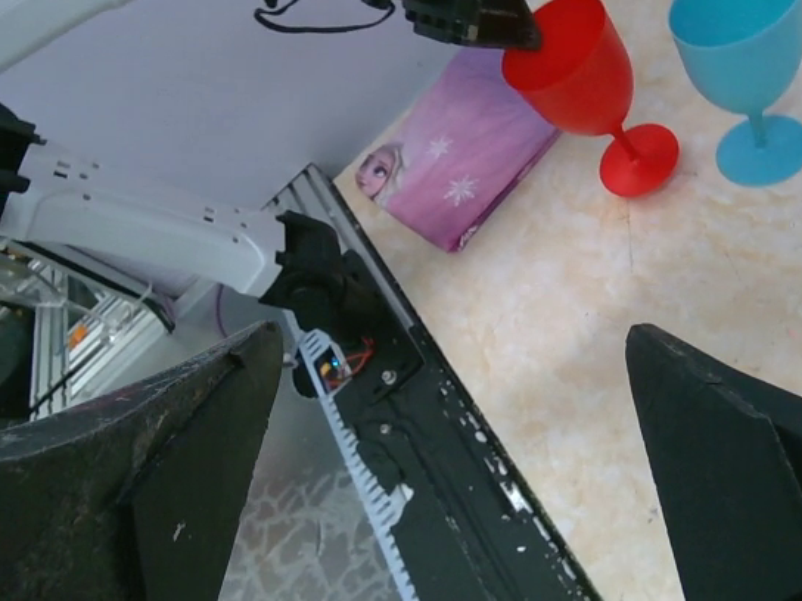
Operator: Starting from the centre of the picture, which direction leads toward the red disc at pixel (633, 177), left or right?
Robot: Right.
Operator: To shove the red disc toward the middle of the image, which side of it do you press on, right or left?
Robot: Right.
